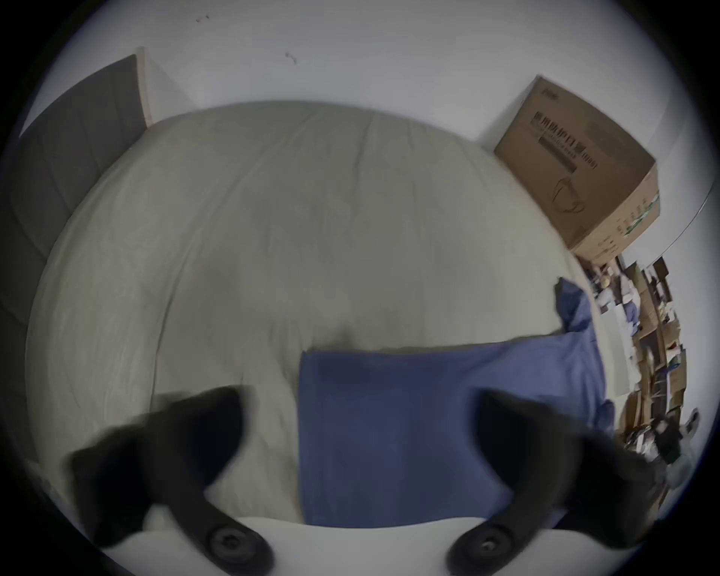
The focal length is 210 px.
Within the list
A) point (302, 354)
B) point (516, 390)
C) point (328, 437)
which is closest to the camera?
point (328, 437)

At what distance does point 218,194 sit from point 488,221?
1.486 feet

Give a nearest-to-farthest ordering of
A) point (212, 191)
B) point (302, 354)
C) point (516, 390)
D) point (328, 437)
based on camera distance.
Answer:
point (328, 437), point (302, 354), point (516, 390), point (212, 191)

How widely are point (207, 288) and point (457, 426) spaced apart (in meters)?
0.278

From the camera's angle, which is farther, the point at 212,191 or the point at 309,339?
the point at 212,191

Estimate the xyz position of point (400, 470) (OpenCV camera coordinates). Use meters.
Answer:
(0.034, 0.154, 0.135)

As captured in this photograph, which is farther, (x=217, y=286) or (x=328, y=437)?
(x=217, y=286)

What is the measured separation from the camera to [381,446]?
0.144 metres

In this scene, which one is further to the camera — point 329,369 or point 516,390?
point 516,390

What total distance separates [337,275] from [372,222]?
0.094 meters

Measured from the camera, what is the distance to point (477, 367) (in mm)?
198

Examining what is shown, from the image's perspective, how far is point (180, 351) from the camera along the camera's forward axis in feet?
0.465

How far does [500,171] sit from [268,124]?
72.0 centimetres

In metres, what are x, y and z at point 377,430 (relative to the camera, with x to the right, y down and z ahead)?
(0.014, 0.117, 0.151)

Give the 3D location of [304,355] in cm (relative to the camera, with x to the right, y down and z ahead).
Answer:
(-4.7, 5.7, 17.0)

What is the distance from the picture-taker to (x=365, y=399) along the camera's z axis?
0.162m

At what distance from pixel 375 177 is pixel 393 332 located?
0.828 feet

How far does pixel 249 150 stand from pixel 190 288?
0.277 metres

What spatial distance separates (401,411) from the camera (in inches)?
6.42

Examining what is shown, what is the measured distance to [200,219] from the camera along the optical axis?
208 mm

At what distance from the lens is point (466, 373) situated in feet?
0.631

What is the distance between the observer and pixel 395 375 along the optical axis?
178 mm

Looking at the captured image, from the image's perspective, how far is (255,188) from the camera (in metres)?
0.250
